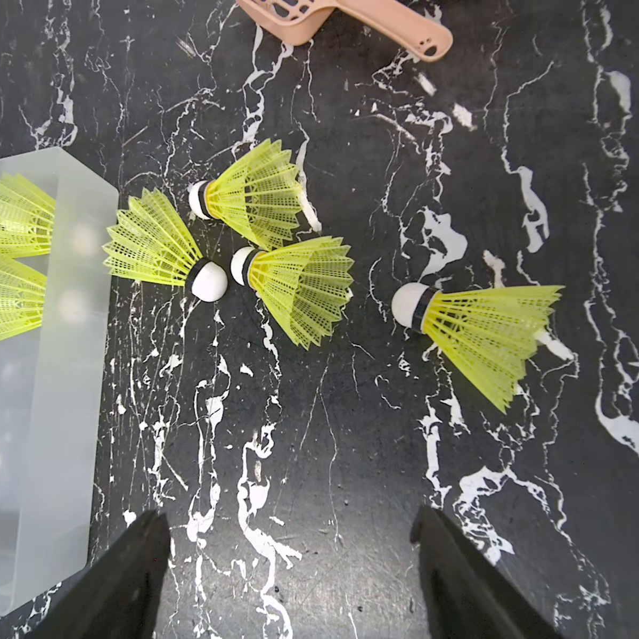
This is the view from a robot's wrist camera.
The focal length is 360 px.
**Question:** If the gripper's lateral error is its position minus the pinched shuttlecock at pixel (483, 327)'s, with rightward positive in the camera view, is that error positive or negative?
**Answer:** Negative

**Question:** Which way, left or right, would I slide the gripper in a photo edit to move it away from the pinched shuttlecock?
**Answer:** Left

